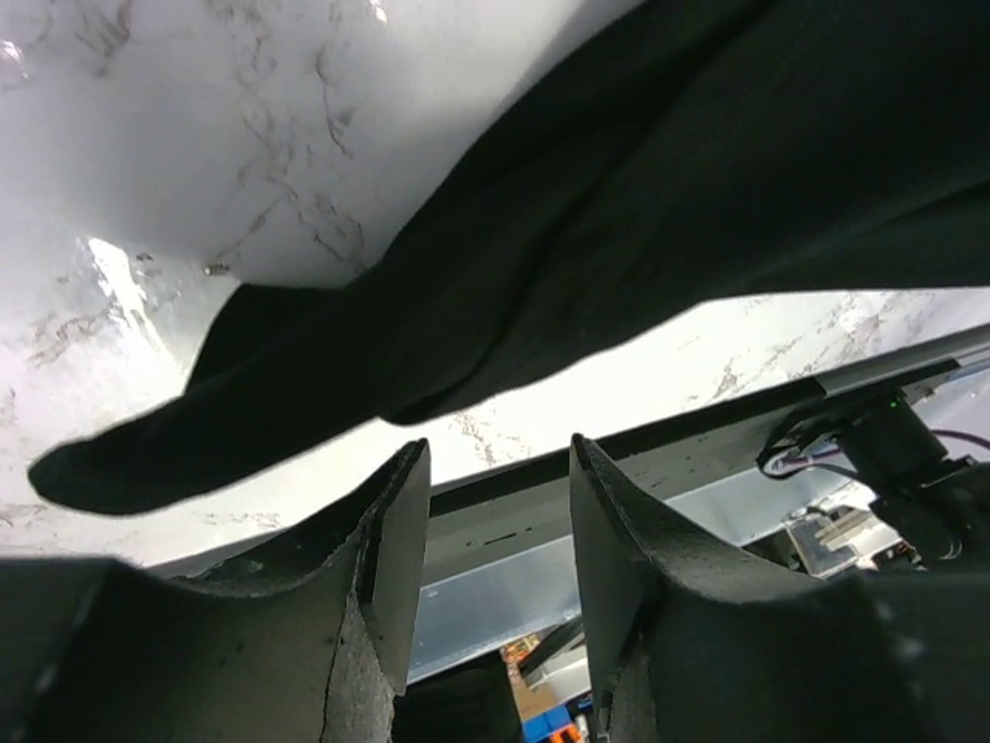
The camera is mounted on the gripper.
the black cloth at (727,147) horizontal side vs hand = right
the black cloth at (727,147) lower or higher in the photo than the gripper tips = higher
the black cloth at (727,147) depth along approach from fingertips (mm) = 55
